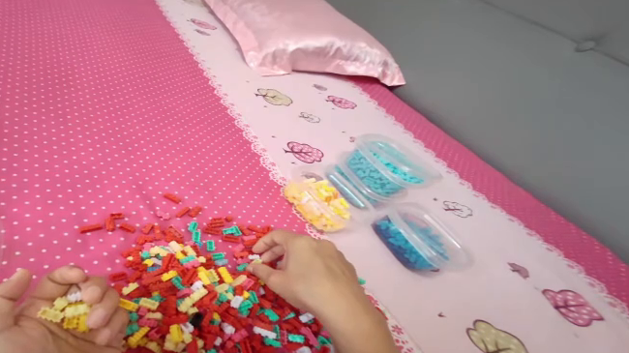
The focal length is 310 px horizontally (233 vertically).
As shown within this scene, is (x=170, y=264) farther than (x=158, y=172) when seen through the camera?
No

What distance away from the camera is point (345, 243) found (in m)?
0.449

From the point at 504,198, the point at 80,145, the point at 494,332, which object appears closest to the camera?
the point at 80,145

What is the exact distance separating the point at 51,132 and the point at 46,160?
59 millimetres

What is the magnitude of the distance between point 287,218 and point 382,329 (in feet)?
0.655

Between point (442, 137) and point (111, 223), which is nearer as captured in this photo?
point (111, 223)

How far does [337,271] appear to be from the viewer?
0.252 m

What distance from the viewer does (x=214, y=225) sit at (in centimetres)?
31.3

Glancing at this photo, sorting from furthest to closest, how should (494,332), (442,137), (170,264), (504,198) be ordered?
1. (442,137)
2. (504,198)
3. (494,332)
4. (170,264)

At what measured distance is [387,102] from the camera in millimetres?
953

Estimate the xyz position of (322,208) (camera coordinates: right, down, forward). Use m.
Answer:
(0.009, 0.055, 0.410)

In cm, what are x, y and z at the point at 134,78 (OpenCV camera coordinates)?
(-28.8, -22.0, 46.5)

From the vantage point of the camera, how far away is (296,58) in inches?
32.07

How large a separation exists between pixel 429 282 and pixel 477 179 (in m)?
0.430

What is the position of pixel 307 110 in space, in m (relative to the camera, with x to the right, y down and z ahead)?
(-0.020, -0.183, 0.703)

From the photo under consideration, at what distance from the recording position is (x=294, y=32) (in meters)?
0.789

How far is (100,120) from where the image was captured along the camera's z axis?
34.3cm

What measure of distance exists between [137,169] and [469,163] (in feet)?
2.500

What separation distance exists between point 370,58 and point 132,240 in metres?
0.907

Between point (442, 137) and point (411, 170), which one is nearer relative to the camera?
point (411, 170)

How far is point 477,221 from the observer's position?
25.79 inches

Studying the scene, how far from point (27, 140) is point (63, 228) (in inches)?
5.99

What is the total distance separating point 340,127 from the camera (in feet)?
2.328
